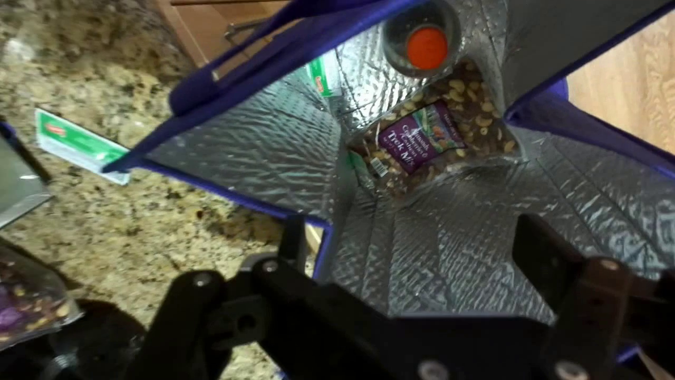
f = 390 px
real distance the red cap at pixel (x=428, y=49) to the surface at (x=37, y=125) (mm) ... 432
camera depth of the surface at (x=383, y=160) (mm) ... 527
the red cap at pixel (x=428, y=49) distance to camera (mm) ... 479
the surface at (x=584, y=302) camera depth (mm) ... 92
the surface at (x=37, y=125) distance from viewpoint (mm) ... 379
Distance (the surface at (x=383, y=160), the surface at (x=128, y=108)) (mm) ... 307
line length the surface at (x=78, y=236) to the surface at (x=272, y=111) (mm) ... 290
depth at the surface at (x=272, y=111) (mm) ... 335
